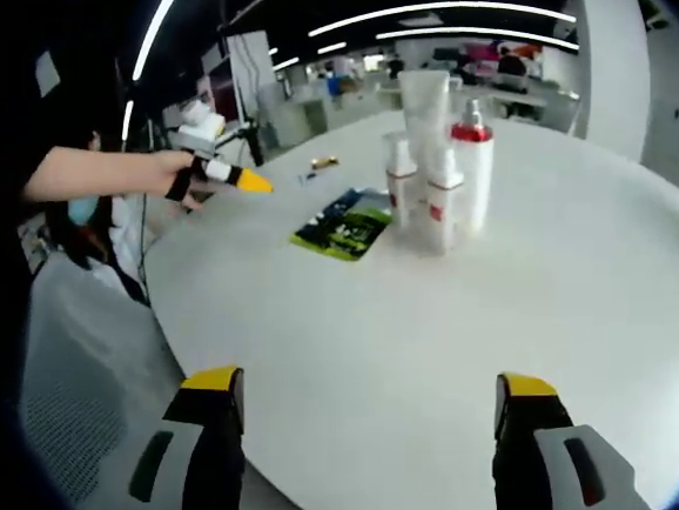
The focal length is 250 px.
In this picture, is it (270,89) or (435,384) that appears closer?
(435,384)

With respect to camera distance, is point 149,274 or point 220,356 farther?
point 149,274

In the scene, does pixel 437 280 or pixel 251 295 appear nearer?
pixel 437 280

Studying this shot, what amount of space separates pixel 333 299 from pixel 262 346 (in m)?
0.082

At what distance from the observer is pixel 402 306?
21.5 centimetres

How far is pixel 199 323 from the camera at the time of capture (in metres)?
0.253

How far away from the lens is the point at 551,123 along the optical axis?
121.7 cm

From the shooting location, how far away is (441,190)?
20.5cm

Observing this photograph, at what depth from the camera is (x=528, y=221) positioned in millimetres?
258

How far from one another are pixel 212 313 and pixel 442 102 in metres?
0.334

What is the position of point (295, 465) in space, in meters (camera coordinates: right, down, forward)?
(-0.035, 0.147, 0.126)

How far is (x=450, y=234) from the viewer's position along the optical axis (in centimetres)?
23.4

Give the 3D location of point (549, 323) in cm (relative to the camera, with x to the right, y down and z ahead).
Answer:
(18.2, 6.0, 15.4)

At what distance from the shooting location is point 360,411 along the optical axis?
0.497 ft

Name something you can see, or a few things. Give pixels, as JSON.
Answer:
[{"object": "white round table", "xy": [582, 295]}, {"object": "grey mesh chair", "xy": [76, 354]}]

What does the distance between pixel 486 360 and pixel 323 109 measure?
3.280 metres

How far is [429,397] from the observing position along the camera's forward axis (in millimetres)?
146

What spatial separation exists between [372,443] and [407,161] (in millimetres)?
245
